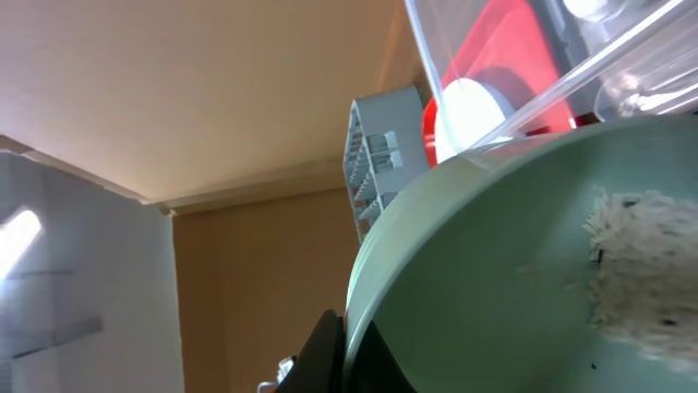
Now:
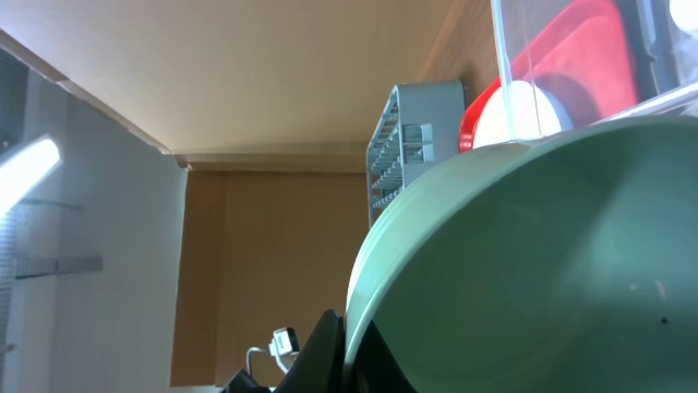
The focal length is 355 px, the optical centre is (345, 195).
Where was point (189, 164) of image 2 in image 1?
[172, 209]
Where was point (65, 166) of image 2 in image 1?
[49, 234]
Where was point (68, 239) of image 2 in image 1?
[62, 307]
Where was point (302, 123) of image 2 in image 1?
[275, 150]
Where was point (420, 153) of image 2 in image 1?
[391, 160]
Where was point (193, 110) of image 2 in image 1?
[165, 157]
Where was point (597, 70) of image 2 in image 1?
[524, 59]
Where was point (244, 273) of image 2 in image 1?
[245, 308]
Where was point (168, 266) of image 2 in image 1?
[170, 315]
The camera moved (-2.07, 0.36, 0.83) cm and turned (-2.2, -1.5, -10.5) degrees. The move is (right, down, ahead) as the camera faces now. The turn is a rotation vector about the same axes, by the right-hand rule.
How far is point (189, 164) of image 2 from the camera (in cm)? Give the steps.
In image 1: (172, 209)
Lens distortion: small
Corrected for the turn = (172, 209) rotated by (2.2, 1.5, 10.5) degrees = (185, 165)
Disparity in x = 185 - 189 = -4 px, too small to triangulate
Depth: about 116.6 cm
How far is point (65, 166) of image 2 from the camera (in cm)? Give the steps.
In image 1: (49, 234)
Lens distortion: small
Corrected for the turn = (49, 234) rotated by (2.2, 1.5, 10.5) degrees = (64, 167)
Disparity in x = 64 - 65 = -1 px, too small to triangulate
Depth: about 272.5 cm
